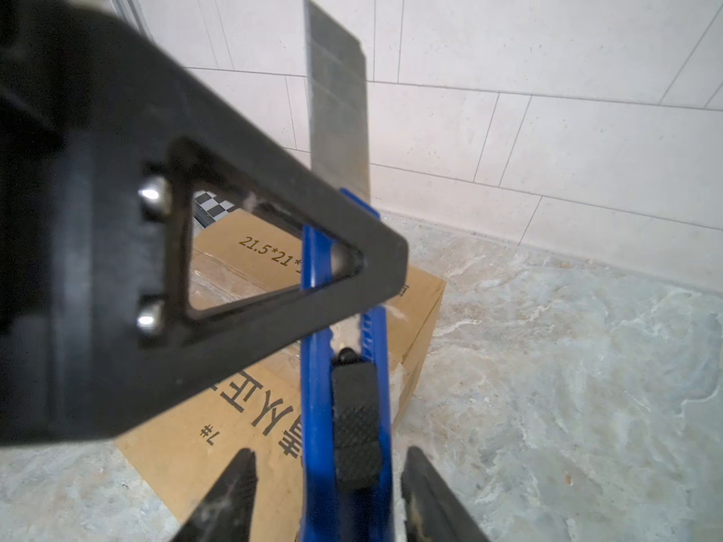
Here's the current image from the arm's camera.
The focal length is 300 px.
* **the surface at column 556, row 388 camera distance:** 0.378 meters
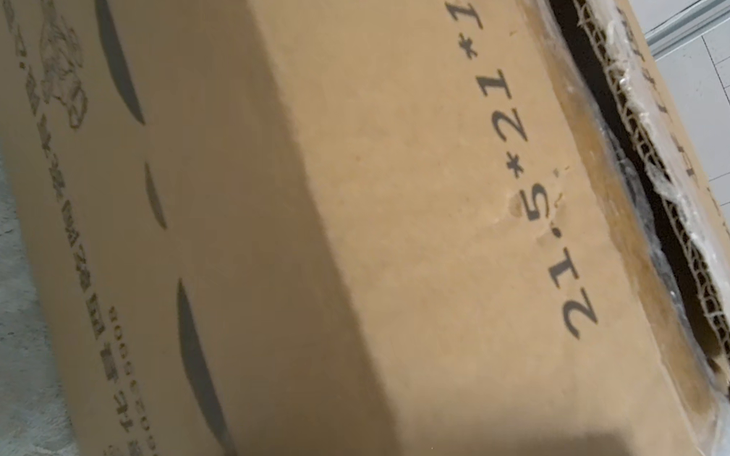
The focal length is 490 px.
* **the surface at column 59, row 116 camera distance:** 0.147 meters
